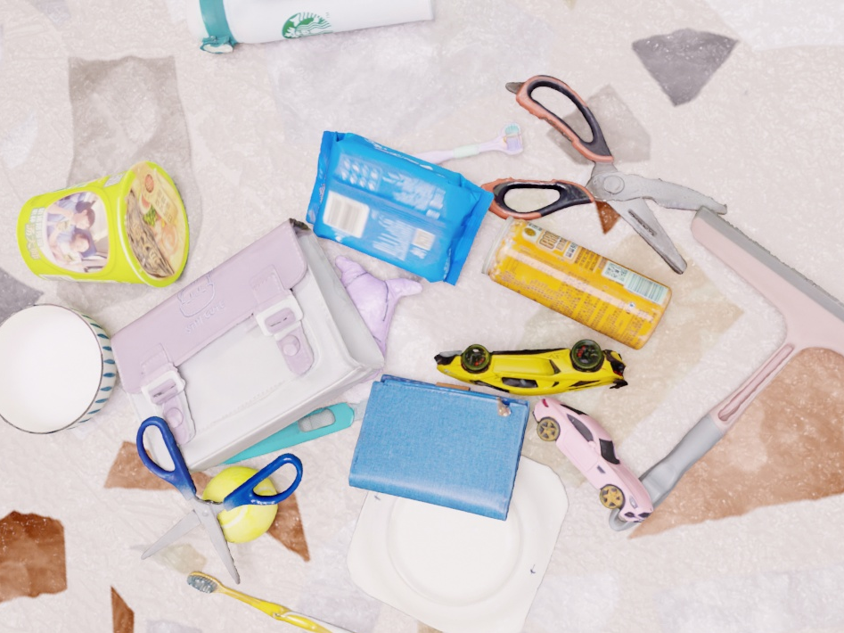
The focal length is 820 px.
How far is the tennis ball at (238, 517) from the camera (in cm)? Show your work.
Edge pixels: (225, 468), (262, 535)
Real span across the line of sight ≈ 6.6 cm
Apparent span = √((262 - 225)² + (535 - 468)²) = 77 px
Depth = focal length × real span / apparent span = 820 × 6.6 / 77 = 70.3 cm
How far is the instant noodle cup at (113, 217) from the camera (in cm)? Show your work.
Edge pixels: (16, 227), (188, 226)
Real span across the line of sight ≈ 15.7 cm
Apparent span = √((188 - 16)² + (227 - 226)²) = 172 px
Depth = focal length × real span / apparent span = 820 × 15.7 / 172 = 74.8 cm
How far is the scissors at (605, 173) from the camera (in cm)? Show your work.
Edge pixels: (538, 75), (719, 214)
Real span across the line of sight ≈ 19.7 cm
Apparent span = √((719 - 538)² + (214 - 75)²) = 228 px
Depth = focal length × real span / apparent span = 820 × 19.7 / 228 = 70.9 cm
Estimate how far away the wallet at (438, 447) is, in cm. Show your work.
Edge pixels: (361, 424), (520, 461)
Real span across the line of sight ≈ 13.4 cm
Apparent span = √((520 - 361)² + (461 - 424)²) = 163 px
Depth = focal length × real span / apparent span = 820 × 13.4 / 163 = 67.4 cm
